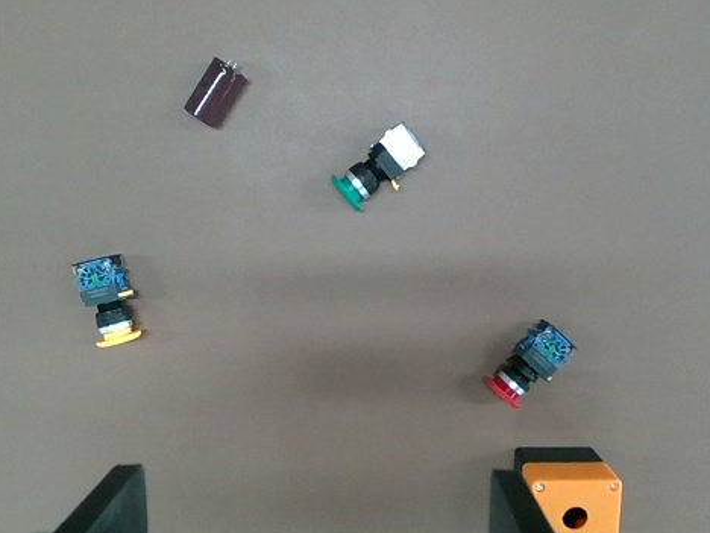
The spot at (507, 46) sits 50.0 centimetres from the camera.
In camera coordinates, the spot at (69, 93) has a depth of 51.4 centimetres.
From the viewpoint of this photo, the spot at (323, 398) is 55.1 centimetres away.
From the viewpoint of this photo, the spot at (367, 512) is 56.8 centimetres away.
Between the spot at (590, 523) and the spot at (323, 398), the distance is 25.7 centimetres.
